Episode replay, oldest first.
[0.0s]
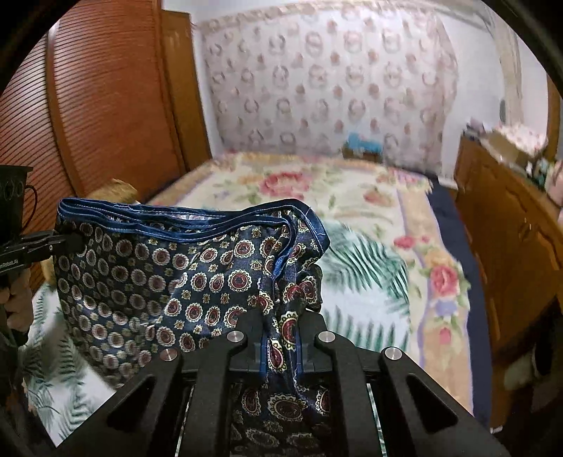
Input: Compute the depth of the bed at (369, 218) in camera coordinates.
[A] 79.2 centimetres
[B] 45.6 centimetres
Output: [A] 79.2 centimetres
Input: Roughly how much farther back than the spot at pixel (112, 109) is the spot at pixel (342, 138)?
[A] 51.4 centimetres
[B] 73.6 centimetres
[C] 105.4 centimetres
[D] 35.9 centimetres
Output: [C] 105.4 centimetres
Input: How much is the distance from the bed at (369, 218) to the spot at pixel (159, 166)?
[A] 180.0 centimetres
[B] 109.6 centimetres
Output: [B] 109.6 centimetres
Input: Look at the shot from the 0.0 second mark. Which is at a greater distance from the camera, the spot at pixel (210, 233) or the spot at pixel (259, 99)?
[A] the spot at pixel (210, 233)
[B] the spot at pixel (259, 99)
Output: [B] the spot at pixel (259, 99)
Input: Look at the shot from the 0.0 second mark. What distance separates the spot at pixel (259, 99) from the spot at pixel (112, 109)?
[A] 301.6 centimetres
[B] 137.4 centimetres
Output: [B] 137.4 centimetres
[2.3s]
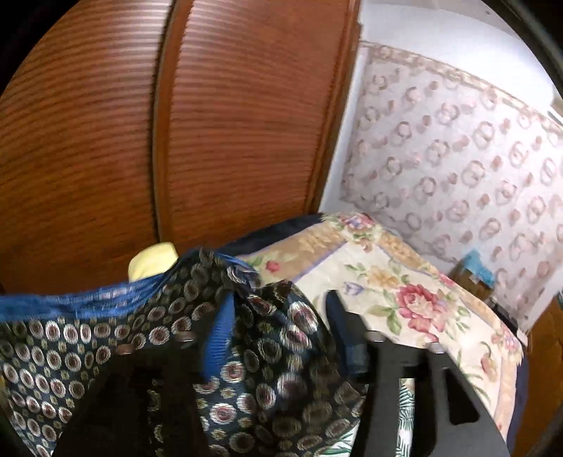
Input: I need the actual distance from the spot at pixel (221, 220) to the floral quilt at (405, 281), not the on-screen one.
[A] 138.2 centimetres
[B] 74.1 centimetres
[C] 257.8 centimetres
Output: [B] 74.1 centimetres
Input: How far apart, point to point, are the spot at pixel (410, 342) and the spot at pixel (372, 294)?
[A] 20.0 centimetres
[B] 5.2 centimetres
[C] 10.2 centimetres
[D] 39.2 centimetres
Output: [A] 20.0 centimetres
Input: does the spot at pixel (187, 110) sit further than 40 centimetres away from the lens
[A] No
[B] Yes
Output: [B] Yes
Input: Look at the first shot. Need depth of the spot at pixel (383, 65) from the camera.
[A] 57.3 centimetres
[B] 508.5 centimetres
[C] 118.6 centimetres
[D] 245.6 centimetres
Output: [C] 118.6 centimetres
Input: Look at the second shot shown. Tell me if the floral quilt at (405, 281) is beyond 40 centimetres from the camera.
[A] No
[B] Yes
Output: [B] Yes
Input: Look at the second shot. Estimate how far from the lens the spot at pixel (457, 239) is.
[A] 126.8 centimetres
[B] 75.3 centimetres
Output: [A] 126.8 centimetres
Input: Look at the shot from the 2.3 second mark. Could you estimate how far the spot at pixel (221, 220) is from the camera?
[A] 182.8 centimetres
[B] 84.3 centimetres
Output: [B] 84.3 centimetres
